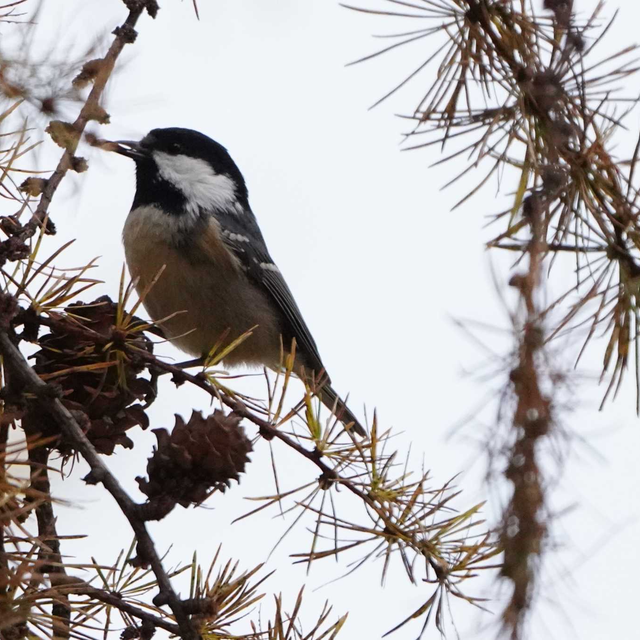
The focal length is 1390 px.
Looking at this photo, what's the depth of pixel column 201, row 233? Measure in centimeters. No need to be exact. approximately 51 cm
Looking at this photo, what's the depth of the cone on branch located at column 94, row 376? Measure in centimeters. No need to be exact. approximately 35 cm
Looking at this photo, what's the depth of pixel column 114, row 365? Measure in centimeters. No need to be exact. approximately 35 cm
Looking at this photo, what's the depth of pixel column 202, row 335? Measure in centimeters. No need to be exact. approximately 50 cm
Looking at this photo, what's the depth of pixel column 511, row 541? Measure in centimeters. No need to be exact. approximately 26 cm
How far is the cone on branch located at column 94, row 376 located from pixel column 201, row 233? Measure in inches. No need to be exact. approximately 7 in
